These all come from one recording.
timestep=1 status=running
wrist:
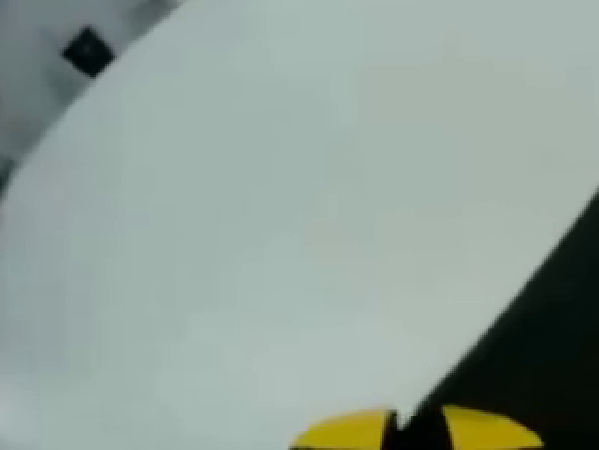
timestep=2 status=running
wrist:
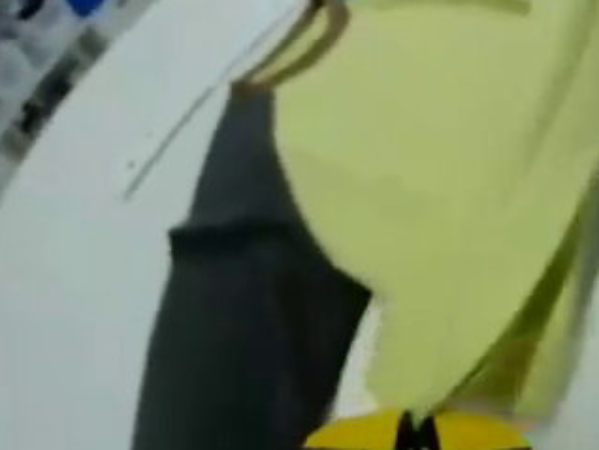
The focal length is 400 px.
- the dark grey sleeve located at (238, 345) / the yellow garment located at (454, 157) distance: 147 mm
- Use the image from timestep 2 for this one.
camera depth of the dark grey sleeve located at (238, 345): 201 mm
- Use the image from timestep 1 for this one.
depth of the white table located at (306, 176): 208 mm
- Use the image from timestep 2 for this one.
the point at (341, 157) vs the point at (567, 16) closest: the point at (567, 16)
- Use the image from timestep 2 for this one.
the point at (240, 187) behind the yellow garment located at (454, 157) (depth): 71 mm
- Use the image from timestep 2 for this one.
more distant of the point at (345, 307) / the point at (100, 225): the point at (100, 225)
